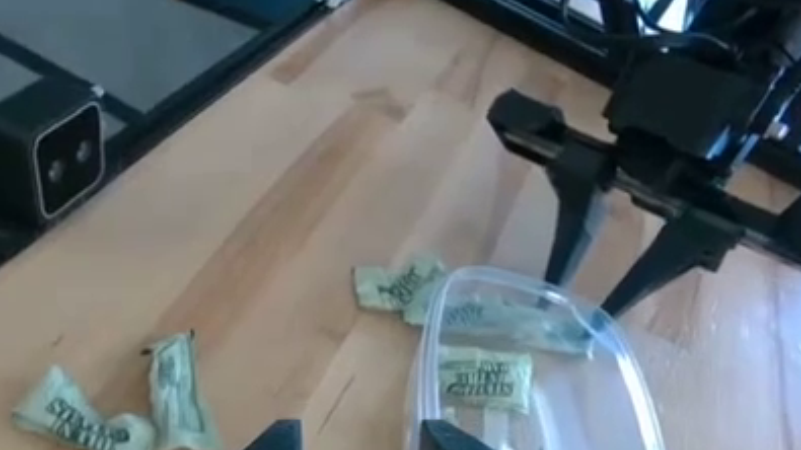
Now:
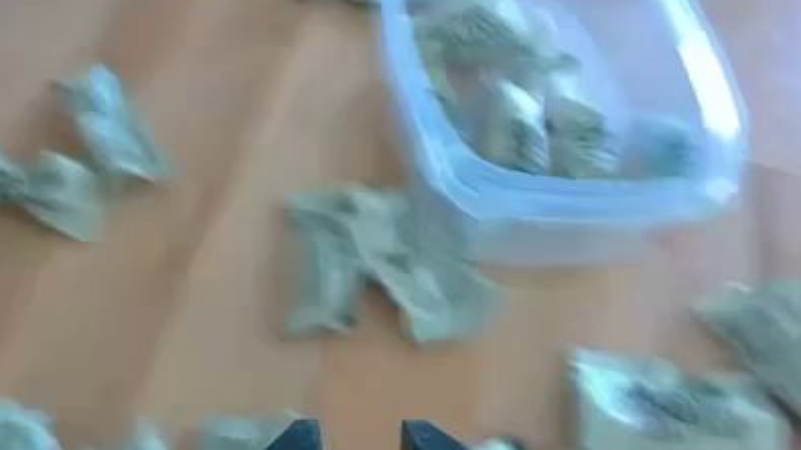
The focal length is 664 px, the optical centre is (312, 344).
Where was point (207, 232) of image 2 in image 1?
out of view
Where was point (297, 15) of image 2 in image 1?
[353, 320]
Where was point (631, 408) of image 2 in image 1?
out of view
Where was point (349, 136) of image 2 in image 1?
[368, 445]
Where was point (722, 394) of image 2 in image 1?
out of view
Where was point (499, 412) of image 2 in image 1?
out of view
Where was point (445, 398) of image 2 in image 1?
out of view
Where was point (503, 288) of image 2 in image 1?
out of view
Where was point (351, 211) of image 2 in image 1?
out of view
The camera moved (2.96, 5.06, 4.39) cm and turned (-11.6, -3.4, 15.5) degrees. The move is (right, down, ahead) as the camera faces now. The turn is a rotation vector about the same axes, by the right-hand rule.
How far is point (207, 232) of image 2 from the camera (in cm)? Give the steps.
Same point in image 1: out of view, so can't triangulate
Depth by eye: about 21.1 cm
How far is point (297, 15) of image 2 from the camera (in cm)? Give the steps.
Same point in image 1: (353, 320)
Lens distortion: small
Without the rotation = (353, 320) rotated by (11.6, 3.4, -15.5) degrees = (367, 168)
Parallax in y = 168 - 15 = 153 px
Pixels from centre = 168 - 344 = -176 px
Depth = (focal length * move down - pixels from centre * move ahead) / parallax = (664 * 5.06 - (-176) * 4.39) / 153 = (3359.84 - (-772.64)) / 153 = 4132.48 / 153 = 27.0 cm
